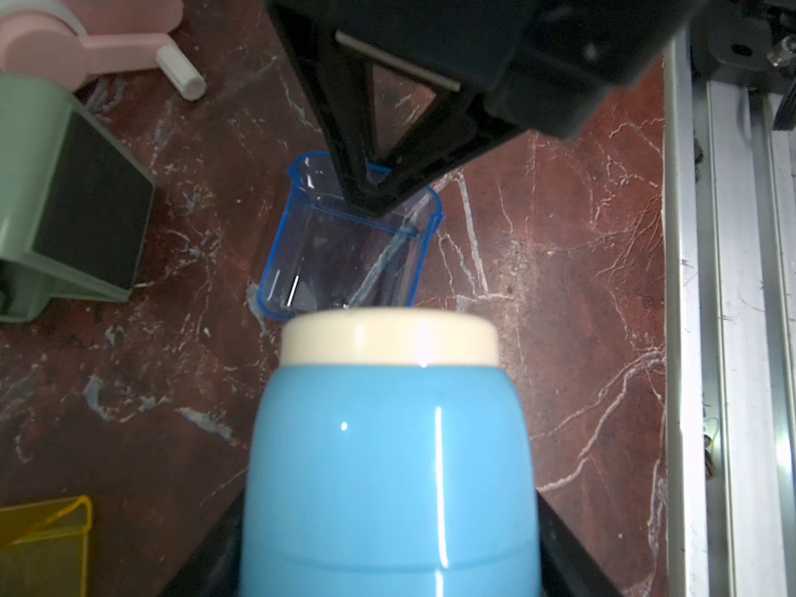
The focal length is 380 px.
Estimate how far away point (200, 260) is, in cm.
15.4
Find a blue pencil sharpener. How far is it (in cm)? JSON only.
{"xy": [391, 470], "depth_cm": 5.7}
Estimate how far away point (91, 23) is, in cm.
15.1
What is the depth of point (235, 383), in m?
0.144
